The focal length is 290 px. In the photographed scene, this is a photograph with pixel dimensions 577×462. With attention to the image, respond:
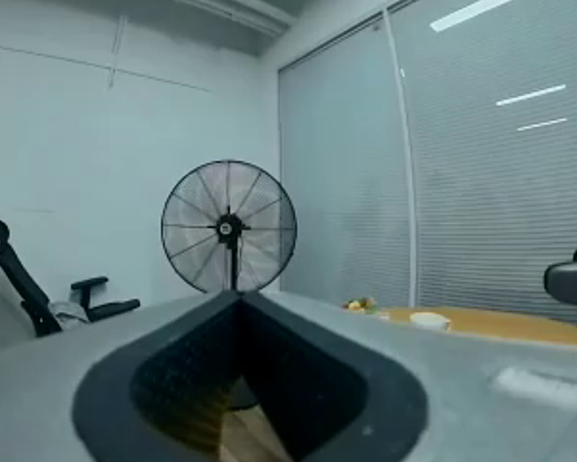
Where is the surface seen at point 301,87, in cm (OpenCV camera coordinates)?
(12.8, -106.5, 200.4)

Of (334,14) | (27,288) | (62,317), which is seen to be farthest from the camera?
(334,14)

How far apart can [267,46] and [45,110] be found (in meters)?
1.901

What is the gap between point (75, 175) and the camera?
1505 millimetres

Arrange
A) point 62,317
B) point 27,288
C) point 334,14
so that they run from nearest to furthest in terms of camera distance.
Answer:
point 27,288 < point 62,317 < point 334,14

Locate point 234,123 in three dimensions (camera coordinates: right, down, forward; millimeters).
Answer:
(-430, -872, 2231)

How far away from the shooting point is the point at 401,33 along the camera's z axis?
137.8 centimetres

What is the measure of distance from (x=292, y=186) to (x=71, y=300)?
169.6 cm

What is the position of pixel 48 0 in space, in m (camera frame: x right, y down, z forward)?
(-1.646, -1.512, 1.148)

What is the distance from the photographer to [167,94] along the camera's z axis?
1.843 meters

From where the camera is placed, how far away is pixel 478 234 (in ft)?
4.178

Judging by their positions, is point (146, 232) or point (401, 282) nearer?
point (401, 282)

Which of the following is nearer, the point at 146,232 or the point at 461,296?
the point at 461,296

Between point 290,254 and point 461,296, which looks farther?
point 290,254

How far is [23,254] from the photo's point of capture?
1.351 metres

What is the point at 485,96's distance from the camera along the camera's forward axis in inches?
45.19

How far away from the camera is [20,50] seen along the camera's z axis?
3.667ft

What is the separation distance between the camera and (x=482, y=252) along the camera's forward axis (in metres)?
1.269

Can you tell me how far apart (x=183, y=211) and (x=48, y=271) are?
0.954 metres

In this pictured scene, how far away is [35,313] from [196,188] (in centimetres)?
105.2

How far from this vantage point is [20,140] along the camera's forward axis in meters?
1.245

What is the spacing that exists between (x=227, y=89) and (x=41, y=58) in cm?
145.5

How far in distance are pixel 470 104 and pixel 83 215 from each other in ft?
7.383
